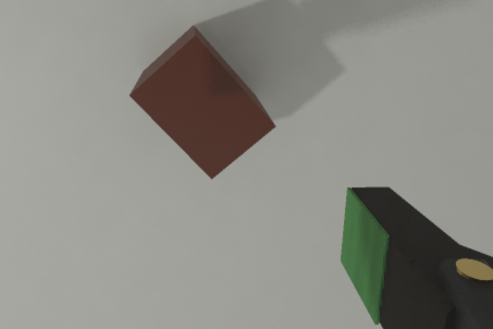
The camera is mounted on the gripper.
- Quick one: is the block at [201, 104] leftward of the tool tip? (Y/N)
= N
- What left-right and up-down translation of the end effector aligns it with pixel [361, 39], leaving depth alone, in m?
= right by 0.092, up by 0.030
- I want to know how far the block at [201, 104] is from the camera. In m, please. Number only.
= 0.158
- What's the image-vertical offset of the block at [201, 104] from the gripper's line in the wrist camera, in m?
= up by 0.009
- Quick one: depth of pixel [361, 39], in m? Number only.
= 0.203
